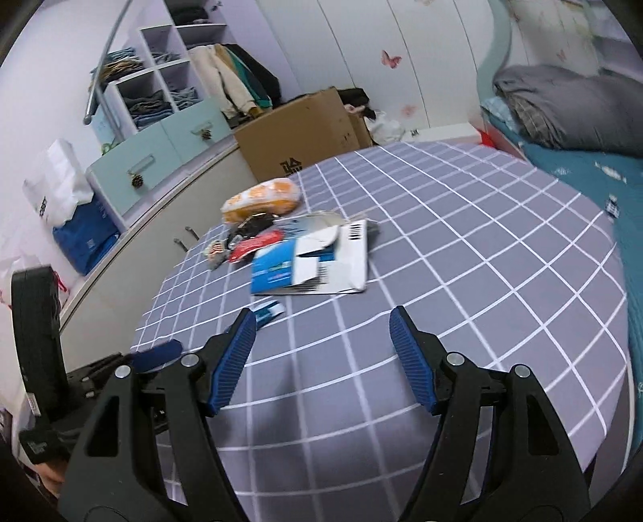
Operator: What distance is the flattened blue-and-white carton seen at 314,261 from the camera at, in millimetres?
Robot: 192 mm, roughly.
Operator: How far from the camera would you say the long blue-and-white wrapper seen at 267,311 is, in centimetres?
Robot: It's 19.7 cm away.
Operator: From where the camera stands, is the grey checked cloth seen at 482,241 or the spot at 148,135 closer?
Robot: the grey checked cloth seen at 482,241
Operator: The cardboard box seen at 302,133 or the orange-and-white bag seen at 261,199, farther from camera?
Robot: The cardboard box, it's more distant.
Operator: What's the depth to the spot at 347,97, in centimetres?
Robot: It's about 122.8 cm away.
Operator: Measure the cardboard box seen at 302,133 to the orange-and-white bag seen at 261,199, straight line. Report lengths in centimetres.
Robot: Roughly 72.4 cm.
